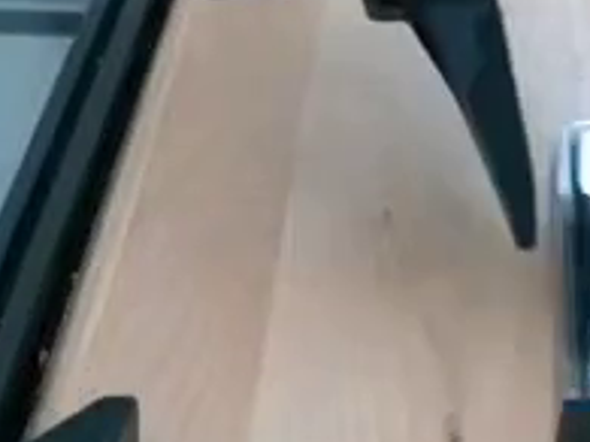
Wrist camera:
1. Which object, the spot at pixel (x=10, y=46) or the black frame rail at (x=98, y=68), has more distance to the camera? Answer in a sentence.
The farther one is the spot at pixel (x=10, y=46).
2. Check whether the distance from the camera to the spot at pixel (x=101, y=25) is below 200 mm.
no
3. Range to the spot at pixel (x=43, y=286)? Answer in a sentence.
It's 247 mm away.
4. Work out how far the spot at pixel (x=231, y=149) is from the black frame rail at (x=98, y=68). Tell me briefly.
Looks like 58 mm.
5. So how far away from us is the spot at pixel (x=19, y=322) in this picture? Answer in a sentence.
It's roughly 238 mm from the lens.
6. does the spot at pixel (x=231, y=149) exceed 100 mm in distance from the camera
yes
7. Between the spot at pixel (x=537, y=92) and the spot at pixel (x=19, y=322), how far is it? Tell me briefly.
Looks like 163 mm.
